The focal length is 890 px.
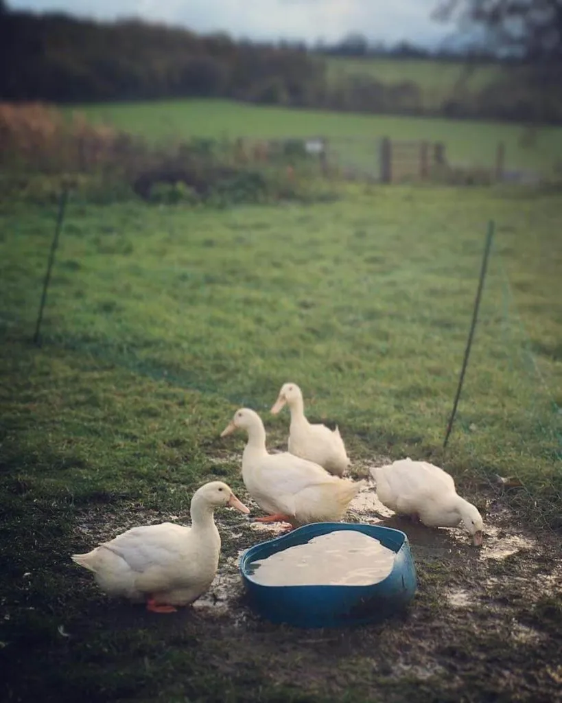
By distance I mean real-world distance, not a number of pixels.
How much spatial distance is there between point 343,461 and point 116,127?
15158mm

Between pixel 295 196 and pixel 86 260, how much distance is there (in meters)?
6.00

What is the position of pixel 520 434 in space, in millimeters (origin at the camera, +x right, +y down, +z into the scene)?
(1812, 626, 6703)

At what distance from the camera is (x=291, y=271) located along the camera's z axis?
11.5m

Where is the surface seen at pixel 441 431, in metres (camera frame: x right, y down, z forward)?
(1.22, 0.61, 6.72)

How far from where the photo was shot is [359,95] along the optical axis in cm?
2430

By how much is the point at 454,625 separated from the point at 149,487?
2302 mm

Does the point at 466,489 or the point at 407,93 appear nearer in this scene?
the point at 466,489

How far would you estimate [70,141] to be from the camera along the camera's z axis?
17812 mm

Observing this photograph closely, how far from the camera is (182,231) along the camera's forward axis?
44.2ft

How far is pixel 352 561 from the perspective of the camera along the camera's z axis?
4.48 m

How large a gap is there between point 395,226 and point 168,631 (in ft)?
37.2

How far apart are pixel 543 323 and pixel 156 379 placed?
14.3 ft

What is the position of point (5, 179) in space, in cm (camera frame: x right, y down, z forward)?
(-492, -306, 1580)

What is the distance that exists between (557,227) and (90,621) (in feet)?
41.8

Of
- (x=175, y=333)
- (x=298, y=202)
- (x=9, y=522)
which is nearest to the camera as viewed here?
(x=9, y=522)

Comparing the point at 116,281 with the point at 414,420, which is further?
the point at 116,281

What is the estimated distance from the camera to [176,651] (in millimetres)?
3875

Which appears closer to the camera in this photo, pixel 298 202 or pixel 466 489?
pixel 466 489

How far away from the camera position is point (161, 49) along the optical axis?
2227cm

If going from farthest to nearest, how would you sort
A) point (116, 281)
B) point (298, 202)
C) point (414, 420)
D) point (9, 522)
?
point (298, 202), point (116, 281), point (414, 420), point (9, 522)

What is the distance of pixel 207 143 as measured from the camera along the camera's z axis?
60.3 feet

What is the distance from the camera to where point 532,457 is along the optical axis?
6.26 m
